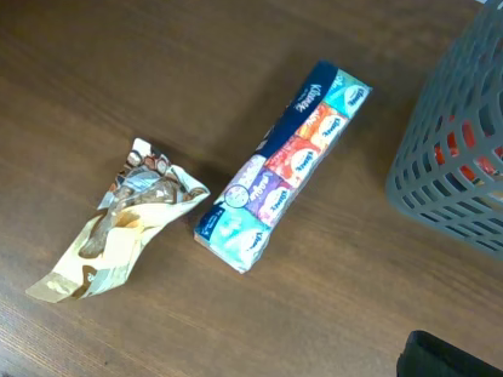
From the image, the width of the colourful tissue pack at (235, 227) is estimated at 7 cm.
